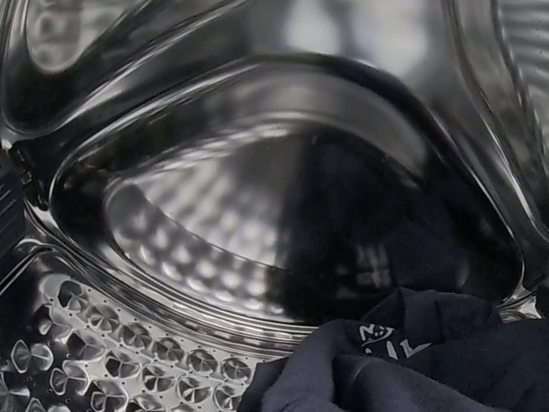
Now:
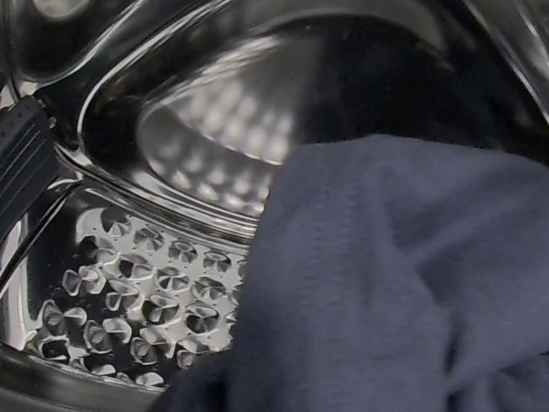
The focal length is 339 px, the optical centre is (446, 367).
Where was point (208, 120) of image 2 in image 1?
[178, 199]
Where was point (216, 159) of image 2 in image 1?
[181, 239]
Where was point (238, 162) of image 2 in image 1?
[204, 246]
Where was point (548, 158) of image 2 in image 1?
[508, 270]
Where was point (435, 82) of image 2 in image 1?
[401, 190]
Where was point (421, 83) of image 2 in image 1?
[387, 190]
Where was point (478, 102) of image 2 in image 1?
[442, 212]
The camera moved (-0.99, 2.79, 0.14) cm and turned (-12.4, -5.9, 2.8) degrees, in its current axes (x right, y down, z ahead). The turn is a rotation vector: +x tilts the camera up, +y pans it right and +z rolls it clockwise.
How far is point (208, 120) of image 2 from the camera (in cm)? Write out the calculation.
In image 1: (178, 199)
Lens distortion: too large to triangulate
Depth by eye ≈ 17.0 cm
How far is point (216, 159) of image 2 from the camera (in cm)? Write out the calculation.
In image 1: (181, 239)
Lens distortion: too large to triangulate
Depth by eye ≈ 19.7 cm
